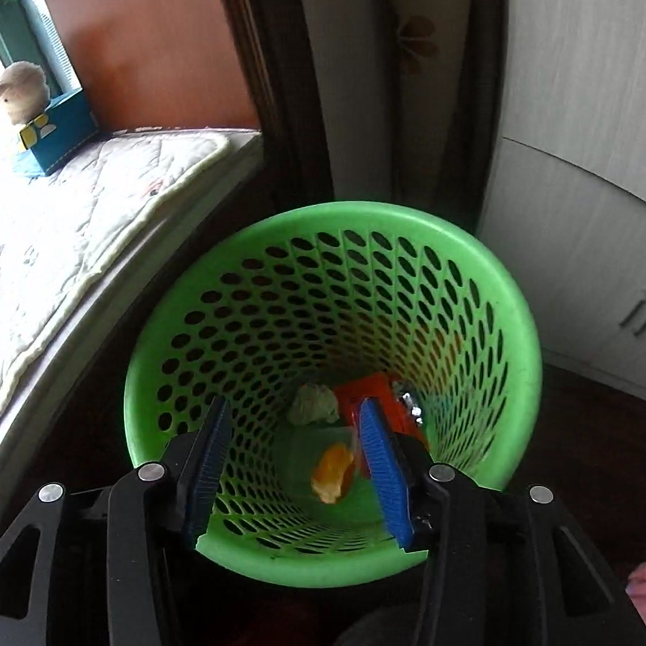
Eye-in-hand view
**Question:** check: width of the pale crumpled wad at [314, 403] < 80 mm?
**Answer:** Yes.

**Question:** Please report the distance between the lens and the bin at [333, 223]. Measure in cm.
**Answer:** 28.5 cm.

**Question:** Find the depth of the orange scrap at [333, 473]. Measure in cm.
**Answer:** 34.4 cm.

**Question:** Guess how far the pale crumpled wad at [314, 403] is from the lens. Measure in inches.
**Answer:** 15.4 in.

